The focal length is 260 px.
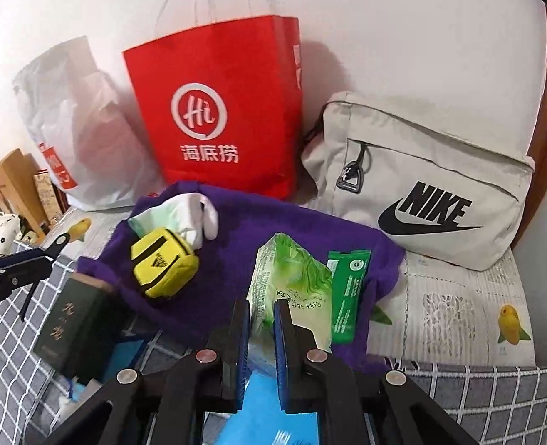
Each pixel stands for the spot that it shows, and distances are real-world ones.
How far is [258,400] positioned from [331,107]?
1.083 feet

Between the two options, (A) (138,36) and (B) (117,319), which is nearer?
(B) (117,319)

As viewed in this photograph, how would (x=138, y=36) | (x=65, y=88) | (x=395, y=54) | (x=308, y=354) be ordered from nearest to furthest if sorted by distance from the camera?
1. (x=308, y=354)
2. (x=65, y=88)
3. (x=395, y=54)
4. (x=138, y=36)

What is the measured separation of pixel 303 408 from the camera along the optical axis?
6.1cm

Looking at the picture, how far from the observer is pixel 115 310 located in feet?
0.774

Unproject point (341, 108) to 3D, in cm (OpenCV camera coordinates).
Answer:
(8.7, -14.5, 29.6)

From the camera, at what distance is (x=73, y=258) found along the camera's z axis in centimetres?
33.9

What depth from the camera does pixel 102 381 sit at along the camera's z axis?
20.1 cm

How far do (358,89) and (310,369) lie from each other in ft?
1.349

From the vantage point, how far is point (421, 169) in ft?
0.861

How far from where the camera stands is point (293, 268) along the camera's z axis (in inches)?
5.76

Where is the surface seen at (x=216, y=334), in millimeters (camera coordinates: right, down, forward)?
(-21, 42, 88)

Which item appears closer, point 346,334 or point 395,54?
point 346,334

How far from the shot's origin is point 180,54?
0.840ft

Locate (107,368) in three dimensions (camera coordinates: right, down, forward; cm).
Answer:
(-19.2, 16.6, 21.3)

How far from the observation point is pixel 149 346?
236 mm

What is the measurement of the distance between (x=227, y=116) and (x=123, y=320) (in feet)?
0.931

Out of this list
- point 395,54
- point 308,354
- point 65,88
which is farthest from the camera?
point 395,54

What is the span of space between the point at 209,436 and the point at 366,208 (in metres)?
0.307

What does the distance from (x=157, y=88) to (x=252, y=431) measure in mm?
402

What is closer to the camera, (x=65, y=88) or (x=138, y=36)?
(x=65, y=88)

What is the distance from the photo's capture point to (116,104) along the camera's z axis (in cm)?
38.9

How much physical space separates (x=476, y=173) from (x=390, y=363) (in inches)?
9.77
